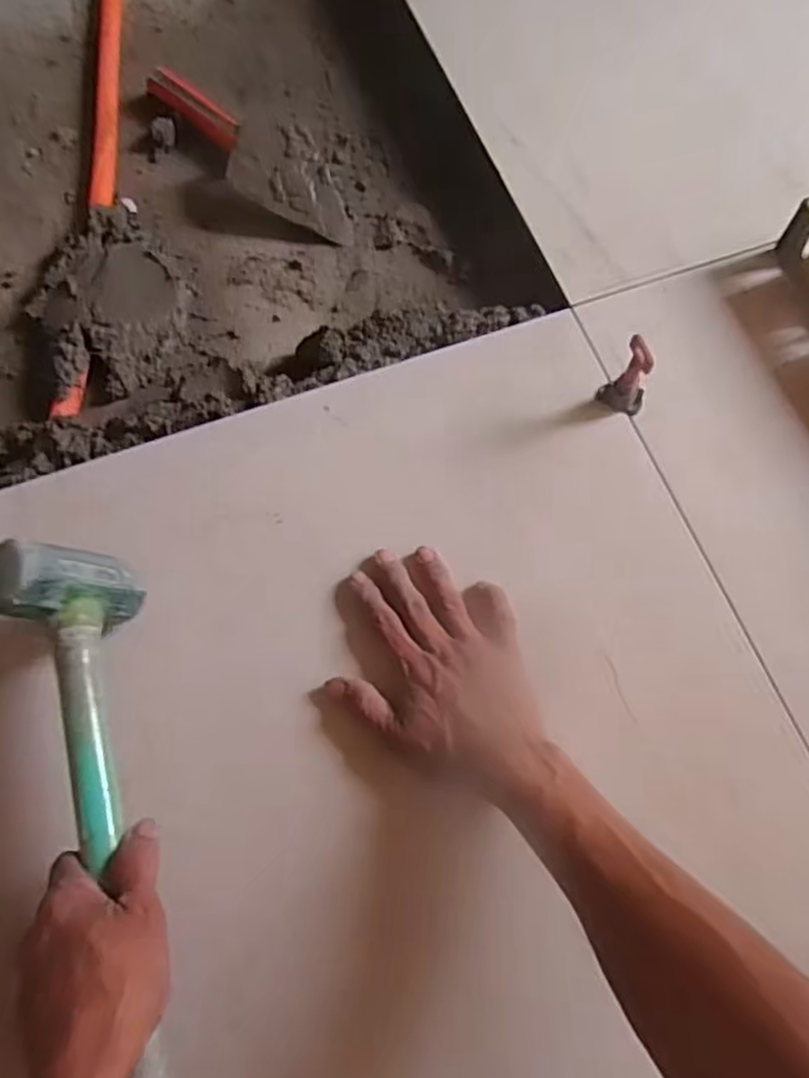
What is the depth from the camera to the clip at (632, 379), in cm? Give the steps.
Opposite edges: (644, 339), (601, 404)
True size across the line of sight ≈ 5.6 cm
Size in the image = sqrt((644 - 601)^2 + (404 - 339)^2) = 78 px
Focal length ≈ 690 px
Distance = focal length * true size / size in the image = 690 * 5.6 / 78 = 49.5 cm
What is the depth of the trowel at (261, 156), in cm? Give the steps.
Opposite edges: (153, 71), (349, 244)
True size across the line of sight ≈ 26.0 cm
Size in the image = sqrt((349 - 153)^2 + (244 - 71)^2) = 261 px
Distance = focal length * true size / size in the image = 690 * 26.0 / 261 = 68.7 cm
